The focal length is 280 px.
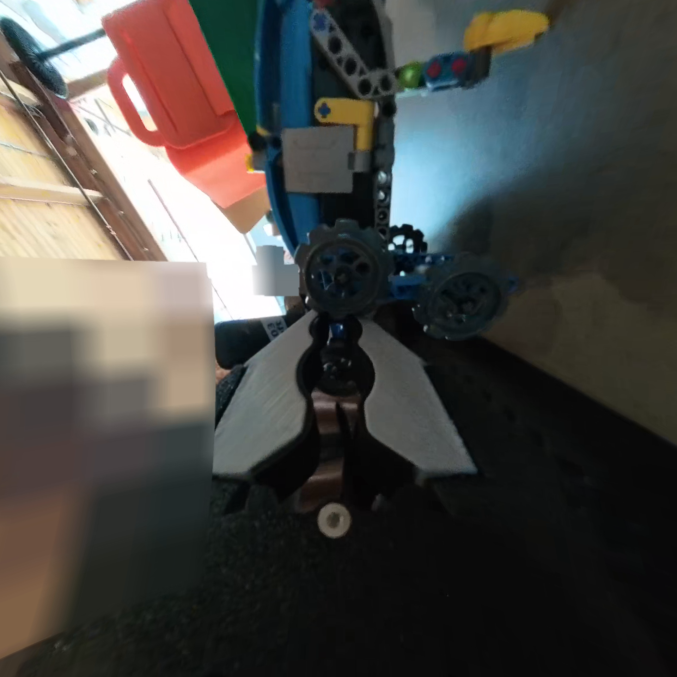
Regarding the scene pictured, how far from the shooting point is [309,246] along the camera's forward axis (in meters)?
0.112

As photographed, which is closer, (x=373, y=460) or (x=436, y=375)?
(x=373, y=460)

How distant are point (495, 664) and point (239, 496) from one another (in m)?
0.048

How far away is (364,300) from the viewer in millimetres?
118

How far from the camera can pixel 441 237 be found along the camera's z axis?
0.688 feet

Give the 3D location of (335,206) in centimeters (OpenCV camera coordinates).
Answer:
(-0.1, -6.1, 13.1)

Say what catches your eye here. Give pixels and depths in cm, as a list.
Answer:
- grey wheel [342, 271]: 11.7 cm
- red container [176, 91]: 56.3 cm

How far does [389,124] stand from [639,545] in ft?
0.652

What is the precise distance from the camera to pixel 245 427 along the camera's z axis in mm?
74

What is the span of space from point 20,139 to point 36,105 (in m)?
0.687

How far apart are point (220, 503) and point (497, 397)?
18.3 centimetres

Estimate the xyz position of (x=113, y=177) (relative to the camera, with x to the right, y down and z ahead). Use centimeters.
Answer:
(-347.1, -248.1, 437.9)

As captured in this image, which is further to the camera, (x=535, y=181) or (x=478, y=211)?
(x=478, y=211)

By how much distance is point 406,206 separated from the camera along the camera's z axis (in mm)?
246

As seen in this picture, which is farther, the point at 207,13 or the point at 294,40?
the point at 207,13

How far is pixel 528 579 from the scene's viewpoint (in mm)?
44

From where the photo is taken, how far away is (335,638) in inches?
1.54

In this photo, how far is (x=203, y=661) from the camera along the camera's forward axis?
37mm
